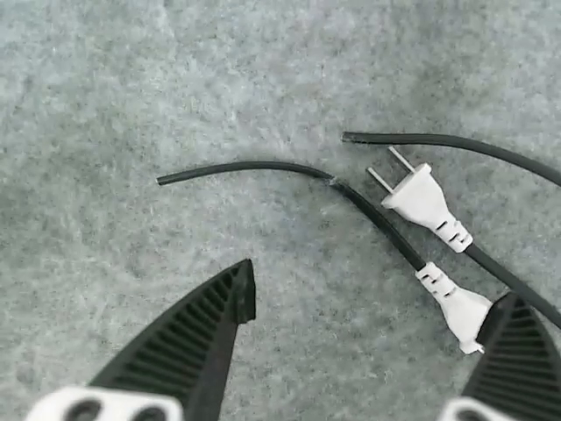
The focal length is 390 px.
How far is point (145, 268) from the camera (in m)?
0.168
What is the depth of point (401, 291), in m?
0.175
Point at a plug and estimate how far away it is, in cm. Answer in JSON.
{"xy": [417, 199], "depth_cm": 16.4}
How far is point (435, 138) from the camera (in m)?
0.176
